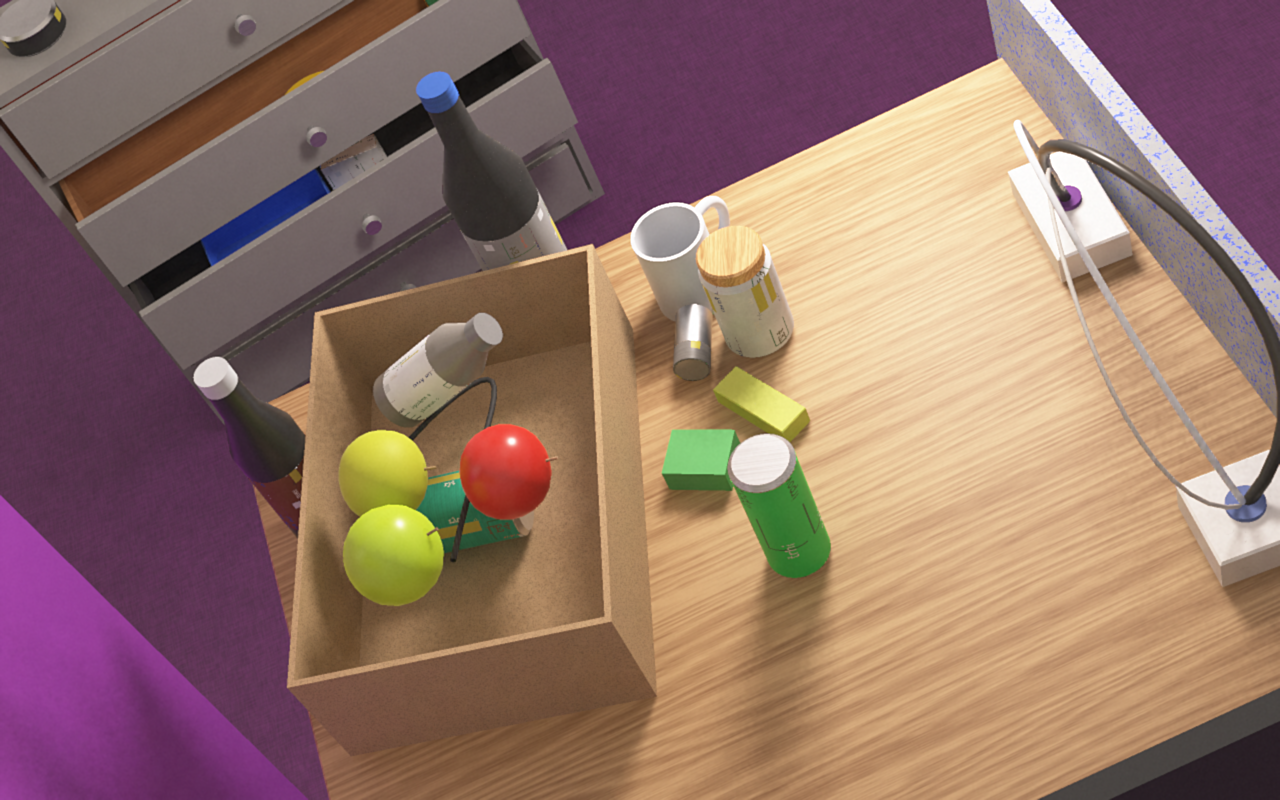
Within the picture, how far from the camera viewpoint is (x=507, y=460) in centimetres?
146.9

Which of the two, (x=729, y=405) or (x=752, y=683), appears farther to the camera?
(x=729, y=405)

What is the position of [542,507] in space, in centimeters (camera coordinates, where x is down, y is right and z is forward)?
(9.3, -8.4, 160.0)

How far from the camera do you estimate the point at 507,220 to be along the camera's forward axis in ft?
5.20

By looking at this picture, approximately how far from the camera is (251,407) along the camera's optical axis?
151.4 cm

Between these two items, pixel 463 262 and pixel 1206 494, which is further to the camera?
pixel 463 262

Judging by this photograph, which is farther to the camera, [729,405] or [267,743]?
[267,743]

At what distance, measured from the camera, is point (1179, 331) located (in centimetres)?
151.9

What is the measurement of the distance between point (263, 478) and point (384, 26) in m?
1.26

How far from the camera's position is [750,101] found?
299.3 centimetres

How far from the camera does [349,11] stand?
102.92 inches

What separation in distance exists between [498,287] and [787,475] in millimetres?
374

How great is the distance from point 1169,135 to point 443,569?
1.54 m

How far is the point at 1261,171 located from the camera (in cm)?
260.8

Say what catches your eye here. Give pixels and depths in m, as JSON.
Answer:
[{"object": "mug", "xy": [669, 240], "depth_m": 1.684}, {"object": "jar", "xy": [744, 291], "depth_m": 1.557}]

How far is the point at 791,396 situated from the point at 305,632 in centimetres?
45.5

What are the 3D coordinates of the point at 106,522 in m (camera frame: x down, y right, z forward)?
(0.188, -0.821, 2.859)

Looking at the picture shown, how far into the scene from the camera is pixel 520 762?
57.51 inches
